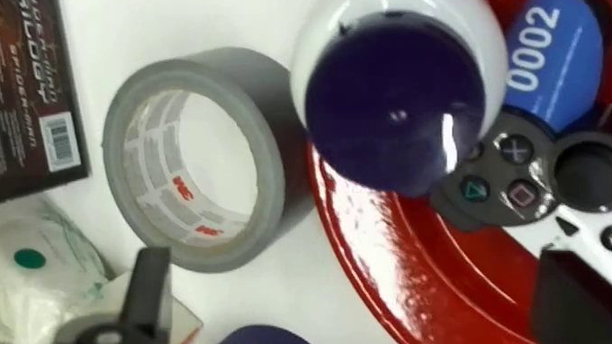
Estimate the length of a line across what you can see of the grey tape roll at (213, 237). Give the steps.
Physical span ≈ 9.9 cm
Edges: (183, 58), (230, 268)
Span in the image = √((230 - 183)² + (268 - 58)²) = 215 px
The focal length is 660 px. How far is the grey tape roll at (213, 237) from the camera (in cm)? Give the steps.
Depth = focal length × physical span / span in the image = 660 × 9.9 / 215 = 30.4 cm
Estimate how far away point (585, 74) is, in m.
0.227
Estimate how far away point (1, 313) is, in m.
0.391
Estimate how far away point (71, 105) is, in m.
0.394
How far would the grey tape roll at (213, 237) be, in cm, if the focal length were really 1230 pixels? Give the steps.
Depth = focal length × physical span / span in the image = 1230 × 9.9 / 215 = 56.6 cm
